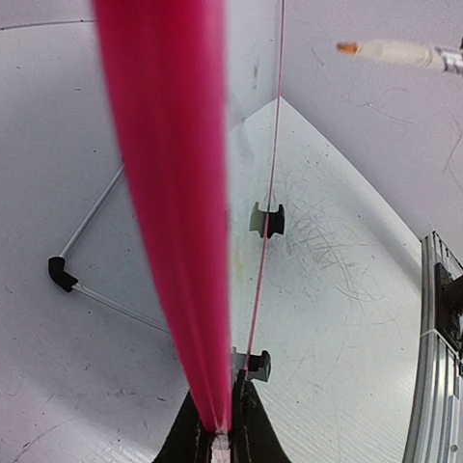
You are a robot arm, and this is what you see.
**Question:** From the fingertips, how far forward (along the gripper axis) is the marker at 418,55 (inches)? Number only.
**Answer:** 1.9

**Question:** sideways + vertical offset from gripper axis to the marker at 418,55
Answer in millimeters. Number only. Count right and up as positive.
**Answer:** [70, 102]

